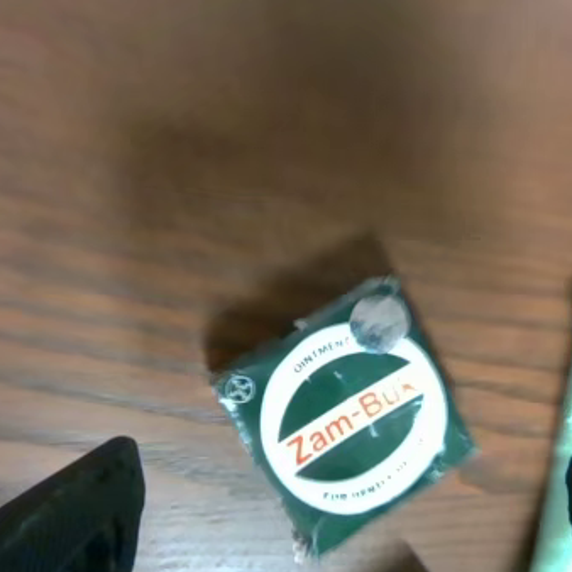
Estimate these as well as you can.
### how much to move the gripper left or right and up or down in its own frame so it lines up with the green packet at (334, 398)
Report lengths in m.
0.004 meters left / 0.031 meters down

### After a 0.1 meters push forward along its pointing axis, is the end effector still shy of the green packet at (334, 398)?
no

